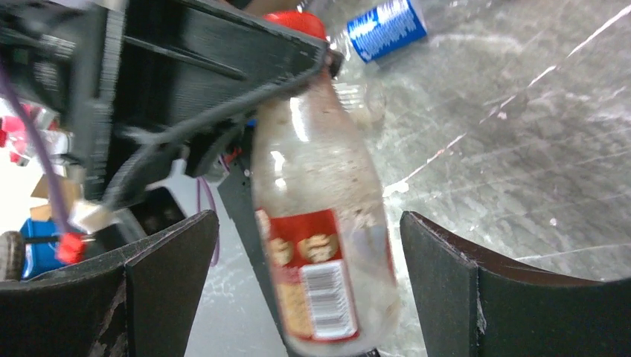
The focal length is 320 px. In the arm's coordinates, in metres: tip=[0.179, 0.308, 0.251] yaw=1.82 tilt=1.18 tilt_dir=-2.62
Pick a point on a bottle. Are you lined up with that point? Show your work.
Bottle: pixel (316, 185)
Where the gripper would land if lowered straight down: (308, 217)
Gap right in the image: about 0.014 m
Gap up in the image: about 0.011 m
Image right, in the arm's axes = (cos(yaw), sin(yaw)) = (cos(1.82), sin(1.82)) = (-0.247, 0.969)
Image up, in the arm's axes = (-sin(yaw), cos(yaw)) = (-0.969, -0.247)
Move = gap right * image right + gap up * image up = 0.014 * (-0.247, 0.969) + 0.011 * (-0.969, -0.247) = (-0.014, 0.011) m
Target = tip + move = (0.179, 0.308) + (-0.014, 0.011) = (0.165, 0.319) m
Length of the move = sqrt((-0.014)^2 + 0.011^2) = 0.018 m
Lined up (within 0.02 m)? 0.018 < 0.02, so yes
